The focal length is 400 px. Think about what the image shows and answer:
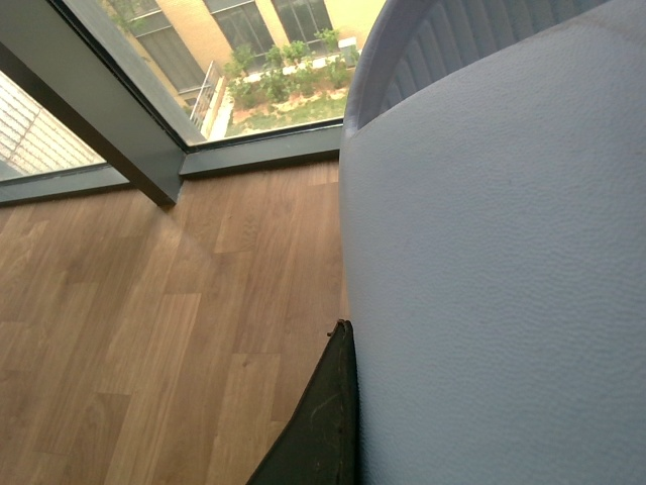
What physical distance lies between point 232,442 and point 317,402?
0.735 metres

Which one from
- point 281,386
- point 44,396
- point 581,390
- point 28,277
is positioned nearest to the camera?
point 581,390

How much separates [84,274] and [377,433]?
121.4cm

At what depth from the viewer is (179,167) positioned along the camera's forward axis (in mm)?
1165

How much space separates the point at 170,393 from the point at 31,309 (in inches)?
22.45

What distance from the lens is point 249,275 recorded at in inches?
35.23

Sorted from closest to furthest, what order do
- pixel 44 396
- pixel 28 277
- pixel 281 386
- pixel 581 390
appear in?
pixel 581 390
pixel 281 386
pixel 44 396
pixel 28 277

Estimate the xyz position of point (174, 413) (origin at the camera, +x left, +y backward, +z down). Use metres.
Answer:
(0.289, -0.782, 0.323)

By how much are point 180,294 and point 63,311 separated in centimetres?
36.4

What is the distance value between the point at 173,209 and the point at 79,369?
0.456 m

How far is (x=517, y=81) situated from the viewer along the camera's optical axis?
6.5cm

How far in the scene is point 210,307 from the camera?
2.910ft

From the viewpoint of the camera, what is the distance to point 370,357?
0.249 ft

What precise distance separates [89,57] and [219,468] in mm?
906

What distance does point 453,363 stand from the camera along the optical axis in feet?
0.208

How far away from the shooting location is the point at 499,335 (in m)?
0.060

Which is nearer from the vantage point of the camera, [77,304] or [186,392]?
[186,392]

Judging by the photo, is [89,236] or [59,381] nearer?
[59,381]

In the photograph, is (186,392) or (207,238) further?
(207,238)

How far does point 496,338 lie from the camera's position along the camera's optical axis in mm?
61

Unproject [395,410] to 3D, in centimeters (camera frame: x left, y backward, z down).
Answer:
(-1.3, -6.9, 2.8)

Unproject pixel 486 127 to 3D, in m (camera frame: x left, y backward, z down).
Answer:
(-0.027, -0.066, -0.020)

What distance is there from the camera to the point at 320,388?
0.069 metres
